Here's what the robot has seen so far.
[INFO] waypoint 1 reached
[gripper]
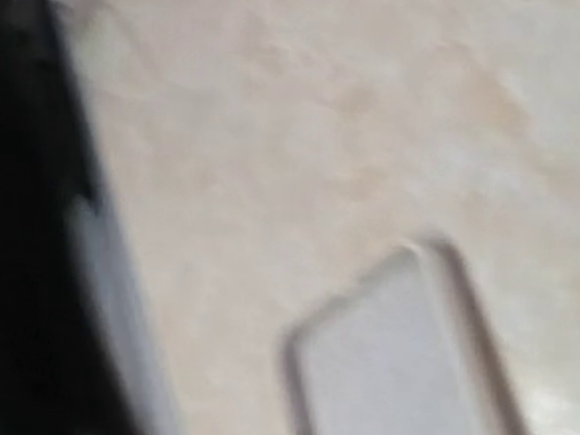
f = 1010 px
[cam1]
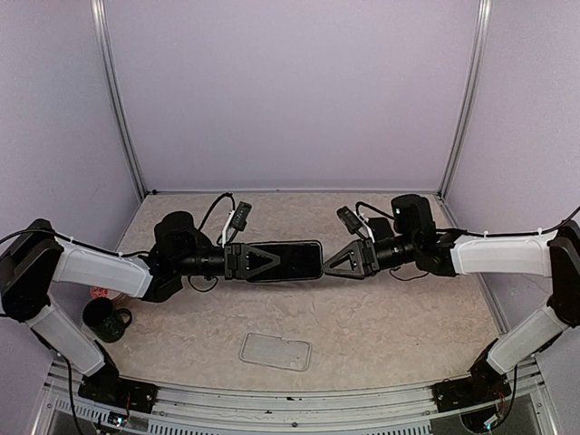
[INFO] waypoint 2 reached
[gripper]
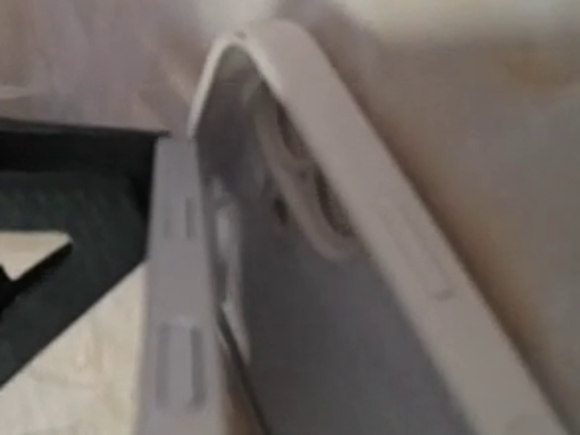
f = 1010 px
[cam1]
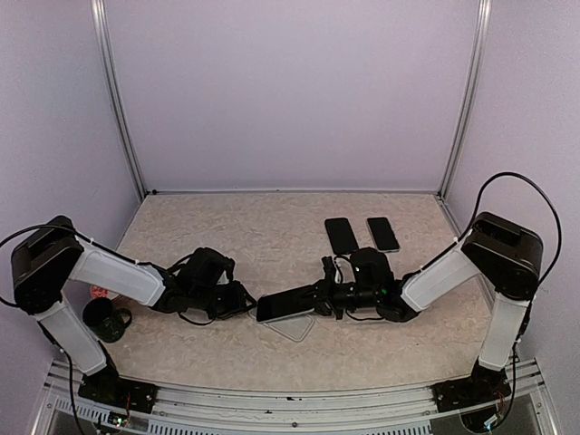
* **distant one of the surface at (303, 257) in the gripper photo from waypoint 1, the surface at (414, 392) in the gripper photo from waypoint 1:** the surface at (303, 257) in the gripper photo from waypoint 1
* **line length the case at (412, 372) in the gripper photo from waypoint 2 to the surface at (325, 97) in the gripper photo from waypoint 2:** 44 mm
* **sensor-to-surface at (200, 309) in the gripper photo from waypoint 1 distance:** 422 mm
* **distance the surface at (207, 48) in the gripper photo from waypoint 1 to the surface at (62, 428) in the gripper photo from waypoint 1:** 416 mm
